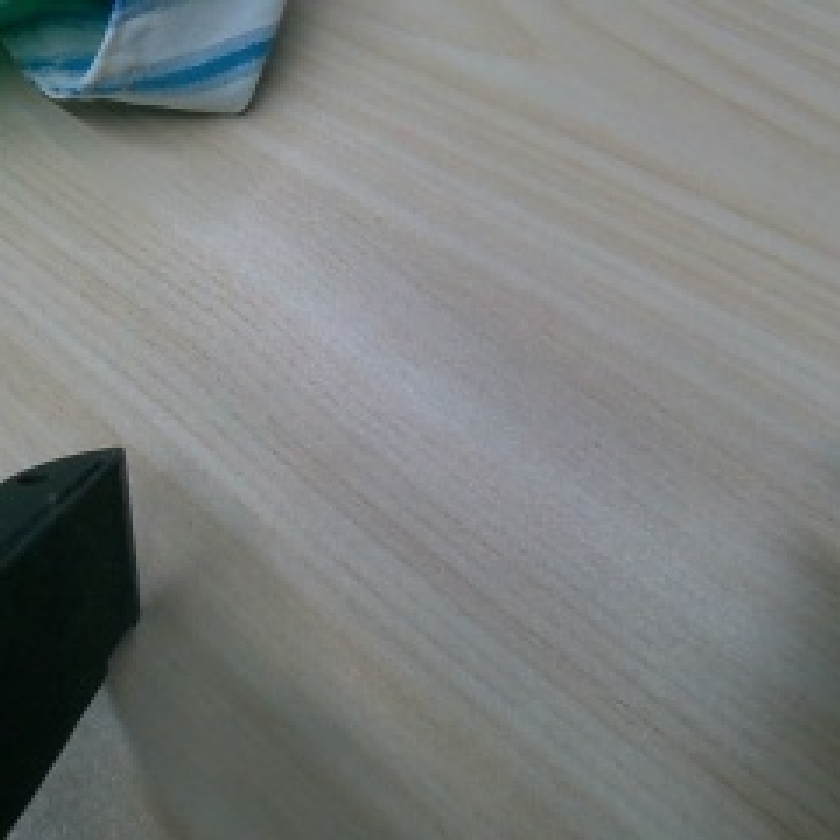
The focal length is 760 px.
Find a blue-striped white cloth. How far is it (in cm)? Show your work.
Pixel: (173, 54)
Edges: (15, 56), (264, 56)
Size in the image = 264 - 15 = 249 px
Real size: about 4.5 cm
Distance = focal length * real size / size in the image = 760 * 4.5 / 249 = 13.7 cm
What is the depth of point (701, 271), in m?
0.122
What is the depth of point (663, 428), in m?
0.110
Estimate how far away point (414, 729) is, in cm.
9.2
